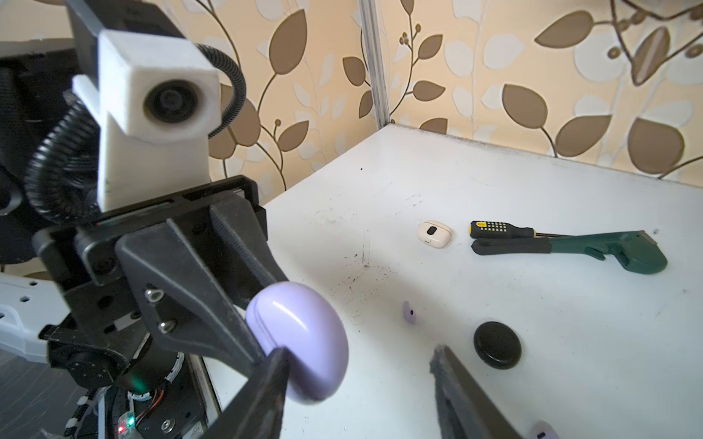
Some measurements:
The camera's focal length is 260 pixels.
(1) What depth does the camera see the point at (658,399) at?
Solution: It's about 23.8 cm away.
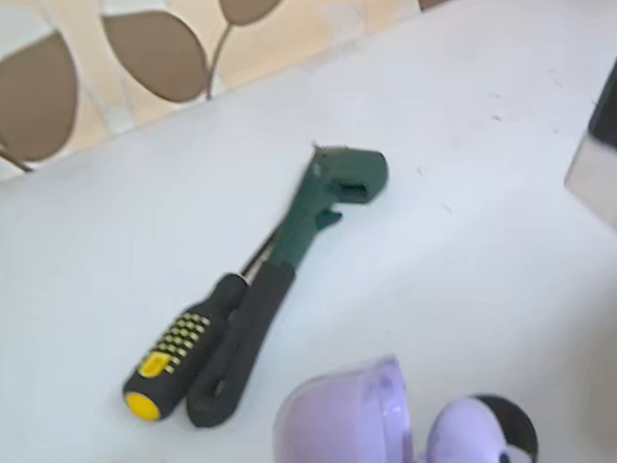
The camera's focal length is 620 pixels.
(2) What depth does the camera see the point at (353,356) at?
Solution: It's about 35.7 cm away.
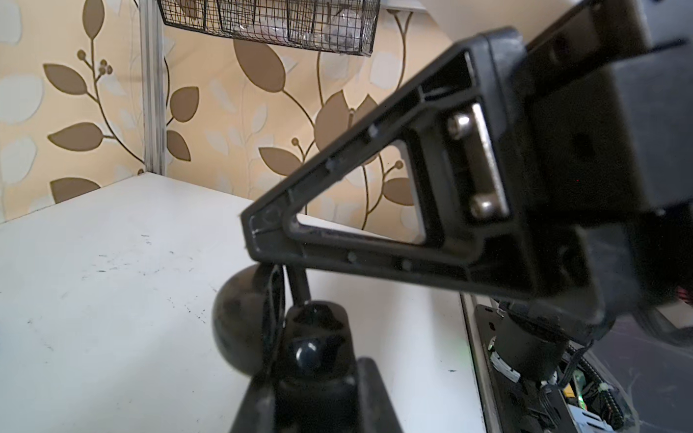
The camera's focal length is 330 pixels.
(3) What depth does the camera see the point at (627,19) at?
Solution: It's about 6.6 cm away.
